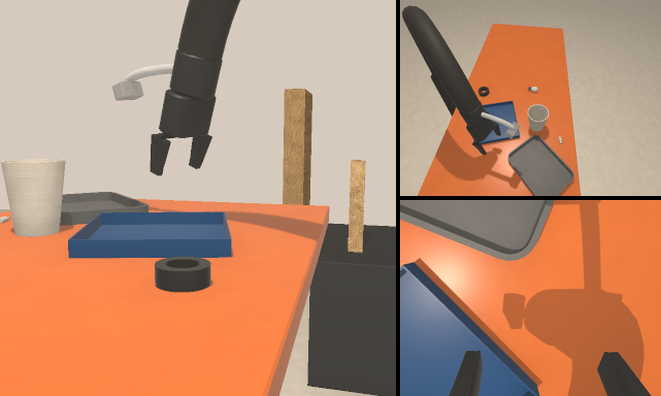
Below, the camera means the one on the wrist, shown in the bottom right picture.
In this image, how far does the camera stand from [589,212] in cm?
18.2

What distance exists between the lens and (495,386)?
21.5cm

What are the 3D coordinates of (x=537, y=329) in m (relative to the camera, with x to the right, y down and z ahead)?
(0.007, 0.033, 0.207)

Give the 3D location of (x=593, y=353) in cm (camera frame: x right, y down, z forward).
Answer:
(6.9, 6.1, 22.5)

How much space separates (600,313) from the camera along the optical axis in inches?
8.37

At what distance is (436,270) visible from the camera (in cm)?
17.5

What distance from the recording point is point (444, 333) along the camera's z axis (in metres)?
0.19

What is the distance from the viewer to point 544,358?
21.8 centimetres

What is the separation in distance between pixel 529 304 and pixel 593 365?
0.10 meters

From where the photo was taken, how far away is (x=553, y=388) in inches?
9.09

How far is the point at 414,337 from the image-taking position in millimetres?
187

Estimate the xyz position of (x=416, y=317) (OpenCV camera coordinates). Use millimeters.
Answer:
(-110, 18, 181)

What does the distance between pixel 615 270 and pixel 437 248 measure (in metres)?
0.17

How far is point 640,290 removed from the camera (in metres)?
0.21
